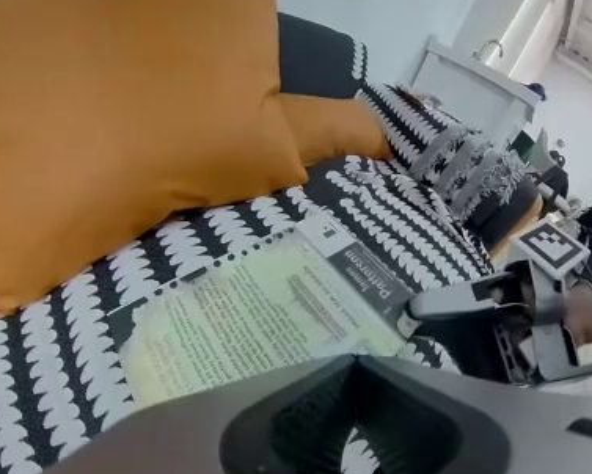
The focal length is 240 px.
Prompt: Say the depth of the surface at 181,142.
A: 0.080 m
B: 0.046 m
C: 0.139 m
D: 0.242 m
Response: D: 0.242 m

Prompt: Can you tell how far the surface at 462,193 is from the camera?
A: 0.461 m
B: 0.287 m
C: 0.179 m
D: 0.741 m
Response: A: 0.461 m

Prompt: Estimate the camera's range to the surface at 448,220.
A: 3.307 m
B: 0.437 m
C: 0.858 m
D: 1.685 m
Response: B: 0.437 m

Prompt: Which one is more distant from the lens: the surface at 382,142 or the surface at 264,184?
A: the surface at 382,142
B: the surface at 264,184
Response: A: the surface at 382,142

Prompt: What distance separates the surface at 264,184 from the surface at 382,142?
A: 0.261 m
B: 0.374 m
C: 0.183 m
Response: B: 0.374 m

